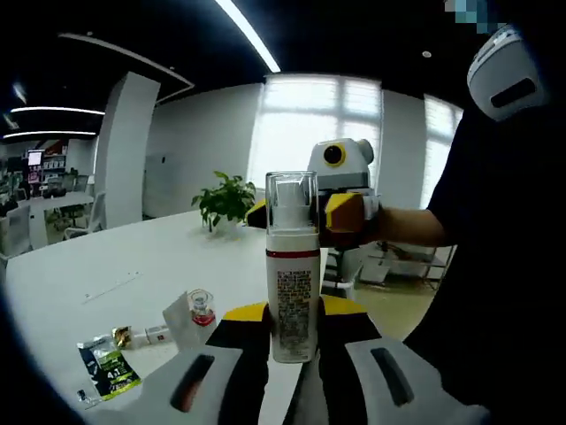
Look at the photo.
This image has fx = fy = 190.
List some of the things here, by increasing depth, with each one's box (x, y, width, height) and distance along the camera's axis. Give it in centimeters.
1. white small tube: [266, 172, 54, 191], 9.2 cm
2. green potted plant: [191, 171, 65, 61], 98.3 cm
3. white office chair: [321, 250, 42, 49], 120.2 cm

